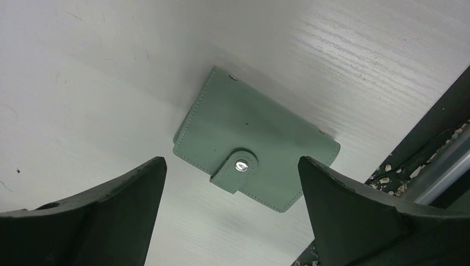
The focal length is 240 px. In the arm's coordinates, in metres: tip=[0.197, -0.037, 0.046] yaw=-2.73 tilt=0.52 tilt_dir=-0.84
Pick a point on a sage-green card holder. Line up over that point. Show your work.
Sage-green card holder: at (244, 138)
Going straight down, the gripper lands at: (240, 138)
Error right in the picture ≈ 0.003 m
Error up in the picture ≈ 0.000 m
Picture right, in the arm's axes = (cos(yaw), sin(yaw)) = (cos(-2.73), sin(-2.73)) = (-0.916, -0.400)
Picture up, in the arm's axes = (-sin(yaw), cos(yaw)) = (0.400, -0.916)
Move = error right · picture right + error up · picture up = 0.003 · (-0.916, -0.400) + 0.000 · (0.400, -0.916) = (-0.003, -0.001) m
New position = tip + move = (0.197, -0.037) + (-0.003, -0.001) = (0.194, -0.038) m
Distance to move = √((-0.003)² + (-0.001)²) = 0.003 m
Lined up before the move (within 0.02 m)? 0.003 < 0.02, so yes
